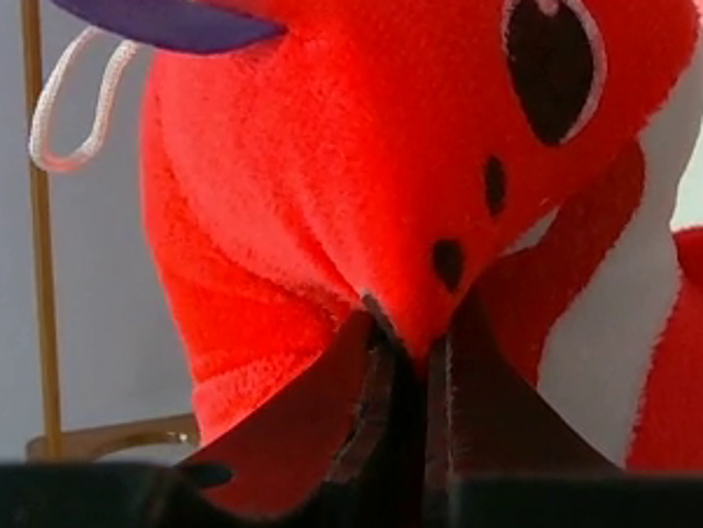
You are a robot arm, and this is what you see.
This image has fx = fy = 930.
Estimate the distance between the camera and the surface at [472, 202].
11.4cm from the camera.
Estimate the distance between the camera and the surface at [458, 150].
11.4cm from the camera.
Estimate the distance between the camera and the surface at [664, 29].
12.8cm from the camera.
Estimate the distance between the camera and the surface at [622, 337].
14.1cm from the camera.
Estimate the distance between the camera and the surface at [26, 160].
89.1cm from the camera.
